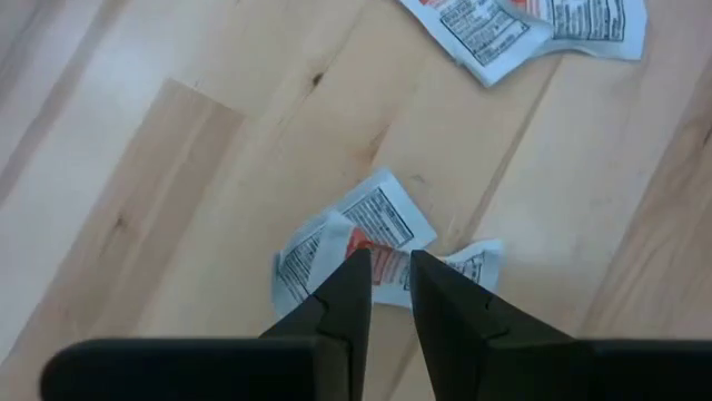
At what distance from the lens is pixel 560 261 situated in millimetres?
120

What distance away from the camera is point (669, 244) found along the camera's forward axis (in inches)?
4.60

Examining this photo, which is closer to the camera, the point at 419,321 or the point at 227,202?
the point at 419,321

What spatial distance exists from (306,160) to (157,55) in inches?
2.95

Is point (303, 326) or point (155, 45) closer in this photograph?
point (303, 326)

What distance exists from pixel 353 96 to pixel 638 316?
0.120 meters

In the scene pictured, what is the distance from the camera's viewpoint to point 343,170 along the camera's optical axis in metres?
0.130

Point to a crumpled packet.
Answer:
(355, 241)

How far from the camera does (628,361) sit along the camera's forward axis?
36 millimetres

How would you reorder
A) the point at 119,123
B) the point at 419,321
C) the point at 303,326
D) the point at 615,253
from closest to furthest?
the point at 303,326 → the point at 419,321 → the point at 615,253 → the point at 119,123

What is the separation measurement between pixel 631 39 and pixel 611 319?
95 millimetres

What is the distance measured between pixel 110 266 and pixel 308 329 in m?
0.111

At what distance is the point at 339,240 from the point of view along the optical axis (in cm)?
12.4

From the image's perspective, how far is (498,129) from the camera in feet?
0.415

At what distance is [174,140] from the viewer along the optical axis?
0.138 meters

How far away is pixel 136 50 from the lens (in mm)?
143

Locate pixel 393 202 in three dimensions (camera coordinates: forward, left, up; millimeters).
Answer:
(126, -13, 0)

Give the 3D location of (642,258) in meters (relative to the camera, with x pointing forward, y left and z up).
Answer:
(0.117, -0.093, -0.019)
